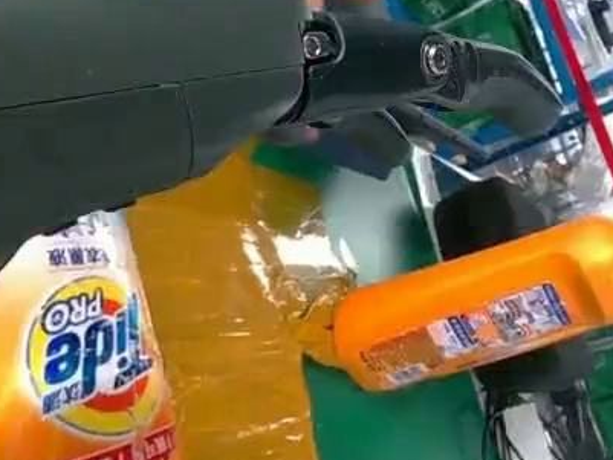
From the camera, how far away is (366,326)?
1.669ft

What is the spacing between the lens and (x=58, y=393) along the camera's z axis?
0.832ft

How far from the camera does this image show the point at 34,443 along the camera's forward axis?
9.62 inches

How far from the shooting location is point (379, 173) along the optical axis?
0.701 meters

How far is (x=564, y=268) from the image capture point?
440 mm

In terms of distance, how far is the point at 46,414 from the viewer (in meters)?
0.249
